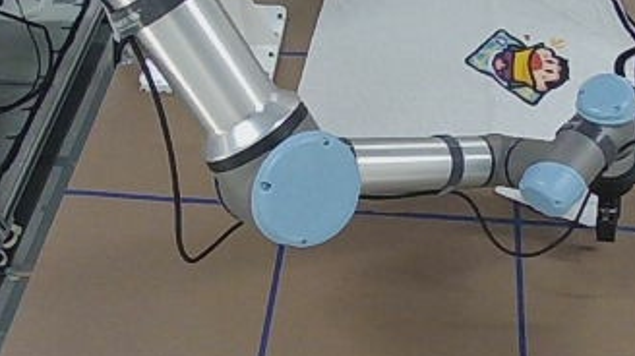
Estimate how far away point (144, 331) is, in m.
1.12
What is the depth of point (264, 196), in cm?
67.2
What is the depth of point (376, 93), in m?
1.41
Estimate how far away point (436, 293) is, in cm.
115.4
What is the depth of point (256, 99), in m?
0.68
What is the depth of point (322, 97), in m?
1.40
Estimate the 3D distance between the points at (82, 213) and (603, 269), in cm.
89.4
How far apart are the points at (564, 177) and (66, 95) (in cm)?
213.5
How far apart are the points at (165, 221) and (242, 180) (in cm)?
60.2
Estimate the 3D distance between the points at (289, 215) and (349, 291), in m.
0.48
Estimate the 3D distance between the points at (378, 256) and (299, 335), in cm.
19.1
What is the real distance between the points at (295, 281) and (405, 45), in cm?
60.7
